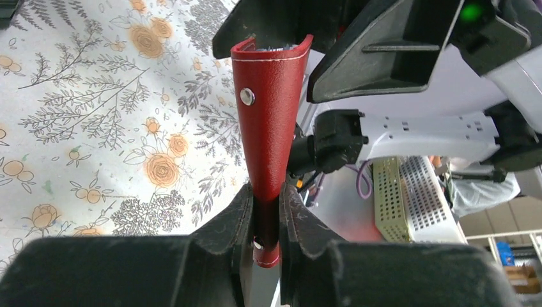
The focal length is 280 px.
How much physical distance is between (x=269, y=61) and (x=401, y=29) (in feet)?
0.296

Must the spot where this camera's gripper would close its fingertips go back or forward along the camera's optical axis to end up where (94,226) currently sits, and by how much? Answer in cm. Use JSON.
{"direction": "forward", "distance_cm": 9.8}

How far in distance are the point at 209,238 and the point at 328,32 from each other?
179 mm

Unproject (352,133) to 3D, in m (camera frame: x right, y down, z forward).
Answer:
(0.119, -0.034, 0.407)

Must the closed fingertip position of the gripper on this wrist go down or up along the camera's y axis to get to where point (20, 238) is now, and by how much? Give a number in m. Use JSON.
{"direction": "down", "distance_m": 0.043}

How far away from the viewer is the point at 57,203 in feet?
0.758

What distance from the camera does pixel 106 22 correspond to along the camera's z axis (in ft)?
1.041

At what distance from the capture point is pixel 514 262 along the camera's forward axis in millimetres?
3260

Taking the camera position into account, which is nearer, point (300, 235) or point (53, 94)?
point (300, 235)

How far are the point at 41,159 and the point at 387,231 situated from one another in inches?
29.89

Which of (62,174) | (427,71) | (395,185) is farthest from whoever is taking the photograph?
(395,185)

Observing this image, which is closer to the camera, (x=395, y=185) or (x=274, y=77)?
(x=274, y=77)

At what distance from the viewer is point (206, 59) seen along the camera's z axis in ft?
1.426

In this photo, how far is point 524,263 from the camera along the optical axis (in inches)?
126.27

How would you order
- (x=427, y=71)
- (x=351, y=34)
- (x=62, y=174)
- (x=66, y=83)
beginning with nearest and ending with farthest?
(x=351, y=34) → (x=427, y=71) → (x=62, y=174) → (x=66, y=83)

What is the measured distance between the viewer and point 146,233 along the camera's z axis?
0.280 m

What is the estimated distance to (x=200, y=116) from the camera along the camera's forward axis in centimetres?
38.7

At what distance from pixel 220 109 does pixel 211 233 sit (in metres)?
0.360

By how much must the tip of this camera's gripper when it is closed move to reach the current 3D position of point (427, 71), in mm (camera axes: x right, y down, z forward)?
(89, -66, 2)

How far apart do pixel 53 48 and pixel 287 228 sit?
30.9cm

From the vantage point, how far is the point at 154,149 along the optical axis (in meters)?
0.318

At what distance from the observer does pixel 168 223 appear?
0.302 metres

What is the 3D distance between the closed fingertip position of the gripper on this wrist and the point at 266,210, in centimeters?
1.6

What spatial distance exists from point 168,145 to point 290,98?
0.262 metres

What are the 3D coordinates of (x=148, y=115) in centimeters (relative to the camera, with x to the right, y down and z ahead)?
(-14.6, -4.8, 32.4)

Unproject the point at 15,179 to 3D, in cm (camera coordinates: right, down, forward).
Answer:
(-20.3, 1.8, 21.5)

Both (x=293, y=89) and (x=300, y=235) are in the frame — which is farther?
(x=293, y=89)
